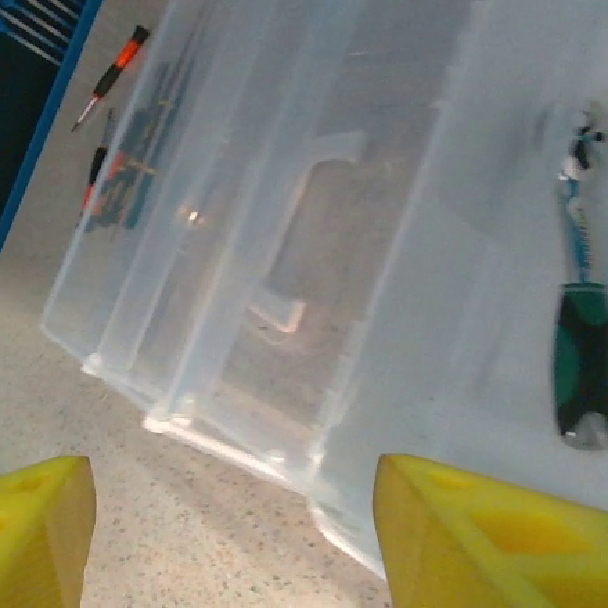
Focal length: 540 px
Which way is the small green-and-black-handled ratchet at (585, 358), left or right of the gripper jaws? Tell me briefly.

Relative to the gripper, the small green-and-black-handled ratchet at (585, 358) is on the right.

Give me the range from the camera to the small green-and-black-handled ratchet at (585, 358). Measure in inches. Tell me briefly.

The estimated depth of the small green-and-black-handled ratchet at (585, 358) from the camera is 8.2 inches.

